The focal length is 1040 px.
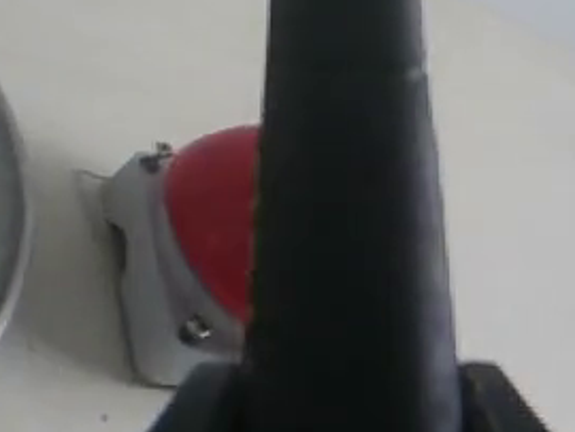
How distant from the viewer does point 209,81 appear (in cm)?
47.5

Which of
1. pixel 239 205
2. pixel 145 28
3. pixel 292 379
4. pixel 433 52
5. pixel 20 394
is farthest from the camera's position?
pixel 433 52

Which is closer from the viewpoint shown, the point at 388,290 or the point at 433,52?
the point at 388,290

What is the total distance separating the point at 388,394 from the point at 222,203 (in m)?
0.251

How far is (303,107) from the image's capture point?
109 mm

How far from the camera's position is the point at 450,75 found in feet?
2.218

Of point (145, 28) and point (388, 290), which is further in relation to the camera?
point (145, 28)

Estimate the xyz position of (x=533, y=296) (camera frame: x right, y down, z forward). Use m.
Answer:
(0.138, 0.045, 0.584)

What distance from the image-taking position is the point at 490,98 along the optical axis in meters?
0.703

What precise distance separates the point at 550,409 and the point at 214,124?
0.226 metres

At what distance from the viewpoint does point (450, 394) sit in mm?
98

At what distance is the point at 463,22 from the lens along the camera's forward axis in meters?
0.746

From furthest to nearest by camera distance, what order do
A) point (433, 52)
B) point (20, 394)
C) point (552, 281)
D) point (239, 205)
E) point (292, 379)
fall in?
point (433, 52), point (552, 281), point (239, 205), point (20, 394), point (292, 379)

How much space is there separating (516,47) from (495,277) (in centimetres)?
29.3

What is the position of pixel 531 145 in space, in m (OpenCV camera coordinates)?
(0.167, -0.048, 0.707)

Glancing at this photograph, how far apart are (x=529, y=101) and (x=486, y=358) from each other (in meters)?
0.296

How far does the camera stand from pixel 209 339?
34.0 centimetres

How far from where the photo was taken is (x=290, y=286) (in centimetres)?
10.0

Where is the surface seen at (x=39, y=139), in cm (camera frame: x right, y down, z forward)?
(-8.8, -2.8, 37.9)

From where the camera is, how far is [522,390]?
0.522 metres

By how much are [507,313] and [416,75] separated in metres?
0.457

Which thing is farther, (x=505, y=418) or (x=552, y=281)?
(x=552, y=281)

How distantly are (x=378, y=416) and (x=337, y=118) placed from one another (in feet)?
0.101
